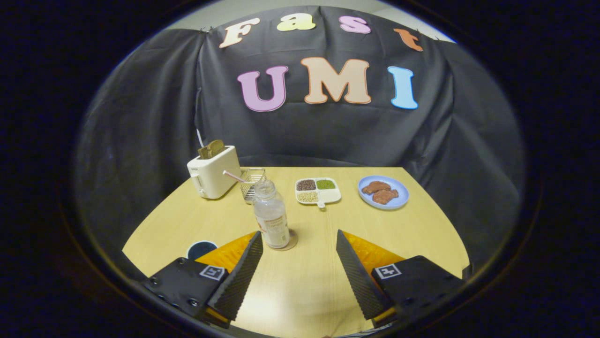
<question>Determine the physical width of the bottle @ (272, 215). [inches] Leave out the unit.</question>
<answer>2.2</answer>
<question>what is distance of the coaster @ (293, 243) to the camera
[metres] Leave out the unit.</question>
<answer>0.349</answer>
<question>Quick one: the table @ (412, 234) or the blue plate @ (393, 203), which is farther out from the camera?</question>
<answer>blue plate</answer>
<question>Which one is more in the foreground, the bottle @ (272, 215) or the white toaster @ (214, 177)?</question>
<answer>bottle</answer>
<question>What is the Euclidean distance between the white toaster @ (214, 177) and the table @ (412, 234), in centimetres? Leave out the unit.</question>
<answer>68.4</answer>
